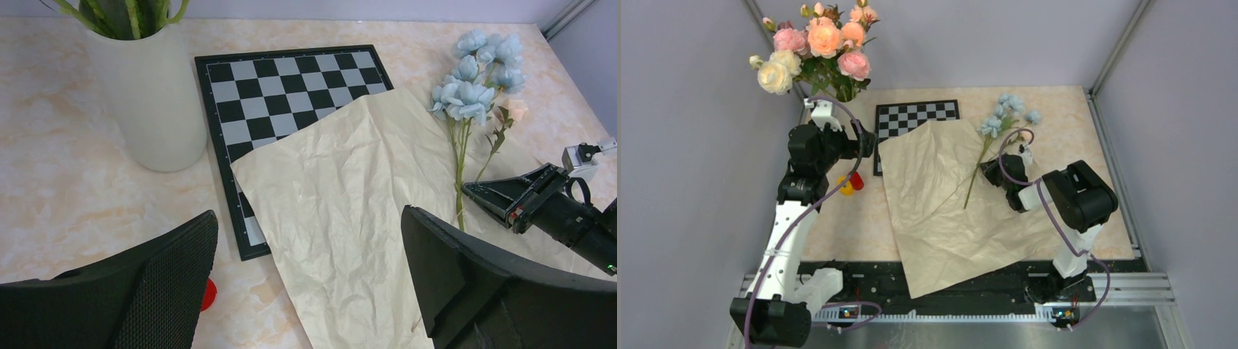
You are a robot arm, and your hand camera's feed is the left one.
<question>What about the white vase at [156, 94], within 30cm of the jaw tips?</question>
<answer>Yep</answer>
